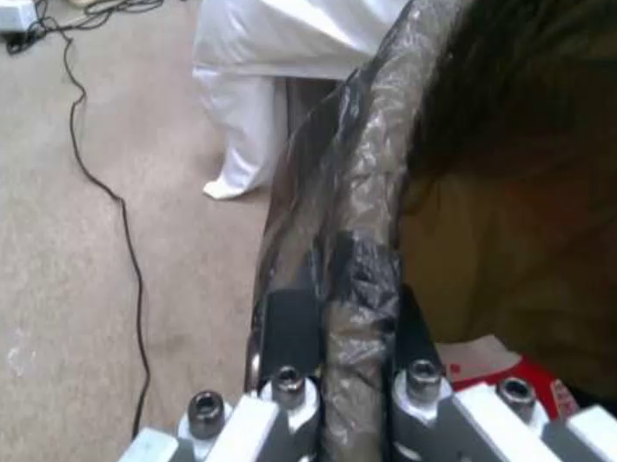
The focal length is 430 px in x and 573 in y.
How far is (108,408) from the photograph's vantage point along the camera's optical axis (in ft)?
1.953

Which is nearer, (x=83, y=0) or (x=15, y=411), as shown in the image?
(x=15, y=411)

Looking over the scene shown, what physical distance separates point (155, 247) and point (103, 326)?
15.9cm

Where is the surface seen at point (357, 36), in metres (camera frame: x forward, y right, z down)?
(0.679, 0.076, -0.228)

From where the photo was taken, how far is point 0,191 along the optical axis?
36.33 inches

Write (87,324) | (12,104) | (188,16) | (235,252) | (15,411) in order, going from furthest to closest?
(188,16)
(12,104)
(235,252)
(87,324)
(15,411)

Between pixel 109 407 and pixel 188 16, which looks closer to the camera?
pixel 109 407

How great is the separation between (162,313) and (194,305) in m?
0.054

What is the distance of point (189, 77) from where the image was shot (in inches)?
50.34

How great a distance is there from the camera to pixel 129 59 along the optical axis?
136.2 cm

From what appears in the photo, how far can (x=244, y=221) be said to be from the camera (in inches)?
33.46

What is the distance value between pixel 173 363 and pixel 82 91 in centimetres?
86.4

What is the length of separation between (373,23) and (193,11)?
1182 mm

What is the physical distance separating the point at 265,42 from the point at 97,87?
76.0 cm

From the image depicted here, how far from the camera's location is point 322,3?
0.685 m

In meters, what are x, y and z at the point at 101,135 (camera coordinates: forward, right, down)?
(1.069, -0.530, -0.182)

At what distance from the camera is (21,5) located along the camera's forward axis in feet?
4.686

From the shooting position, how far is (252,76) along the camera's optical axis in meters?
0.784

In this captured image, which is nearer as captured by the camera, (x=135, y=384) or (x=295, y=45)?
(x=135, y=384)

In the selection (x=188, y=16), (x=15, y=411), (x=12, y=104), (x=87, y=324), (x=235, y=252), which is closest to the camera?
(x=15, y=411)

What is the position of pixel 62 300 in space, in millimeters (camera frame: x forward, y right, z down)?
(724, -436, 93)

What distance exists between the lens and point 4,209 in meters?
0.883

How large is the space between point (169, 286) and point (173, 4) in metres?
1.245
